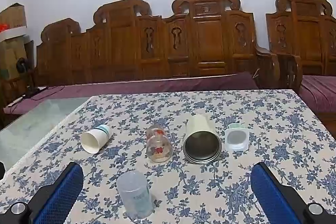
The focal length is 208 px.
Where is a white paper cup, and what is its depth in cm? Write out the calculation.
Pixel: (96, 139)
Endpoints: (91, 128), (101, 149)
Span in the image = √((101 − 91)² + (149 − 128)²) = 23 px
Physical span ≈ 6.3 cm
Depth = focal length × physical span / span in the image = 208 × 6.3 / 23 = 57.0 cm
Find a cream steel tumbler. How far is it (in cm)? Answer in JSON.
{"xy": [202, 141], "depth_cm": 49.4}
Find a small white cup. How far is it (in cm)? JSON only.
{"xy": [236, 138], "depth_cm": 50.2}
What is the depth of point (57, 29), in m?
1.76
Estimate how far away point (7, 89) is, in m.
1.56
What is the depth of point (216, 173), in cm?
44.4
